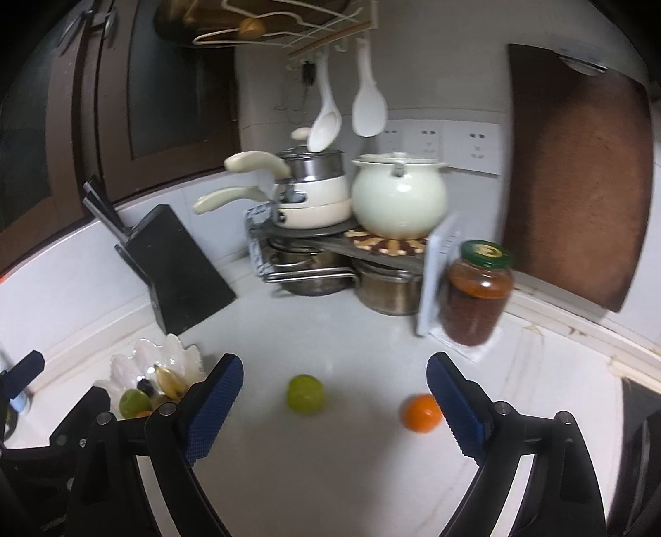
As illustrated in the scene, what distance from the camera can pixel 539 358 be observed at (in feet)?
0.975

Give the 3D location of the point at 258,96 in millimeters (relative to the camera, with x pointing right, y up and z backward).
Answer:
(-177, 439, -457)

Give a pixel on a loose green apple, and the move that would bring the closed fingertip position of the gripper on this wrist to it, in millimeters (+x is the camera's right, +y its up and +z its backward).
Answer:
[305, 393], offset (-33, -84, -134)

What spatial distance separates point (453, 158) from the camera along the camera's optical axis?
1.227 ft

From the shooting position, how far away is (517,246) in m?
0.337

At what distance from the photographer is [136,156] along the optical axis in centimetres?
37.1

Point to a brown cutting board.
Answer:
[578,174]

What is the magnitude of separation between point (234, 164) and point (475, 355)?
1.412 ft

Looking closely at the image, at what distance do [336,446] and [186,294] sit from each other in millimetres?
356

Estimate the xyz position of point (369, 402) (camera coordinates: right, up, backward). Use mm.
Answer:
(44, -147, -289)

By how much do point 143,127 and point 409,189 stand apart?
1.839 feet

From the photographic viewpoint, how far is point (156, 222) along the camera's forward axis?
32.6cm

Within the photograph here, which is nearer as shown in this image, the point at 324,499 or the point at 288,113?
the point at 324,499

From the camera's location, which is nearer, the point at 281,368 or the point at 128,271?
the point at 281,368

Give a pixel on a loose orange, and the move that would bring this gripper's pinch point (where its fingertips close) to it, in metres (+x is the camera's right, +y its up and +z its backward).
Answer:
(420, 412), offset (0.089, -0.097, -0.101)

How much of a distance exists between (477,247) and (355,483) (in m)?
0.332

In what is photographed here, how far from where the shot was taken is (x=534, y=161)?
25.8 centimetres

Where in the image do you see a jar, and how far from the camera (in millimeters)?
[477,293], 297 millimeters

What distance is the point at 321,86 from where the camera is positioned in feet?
1.178

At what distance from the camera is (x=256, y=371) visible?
1.122ft

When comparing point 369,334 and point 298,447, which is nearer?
point 298,447
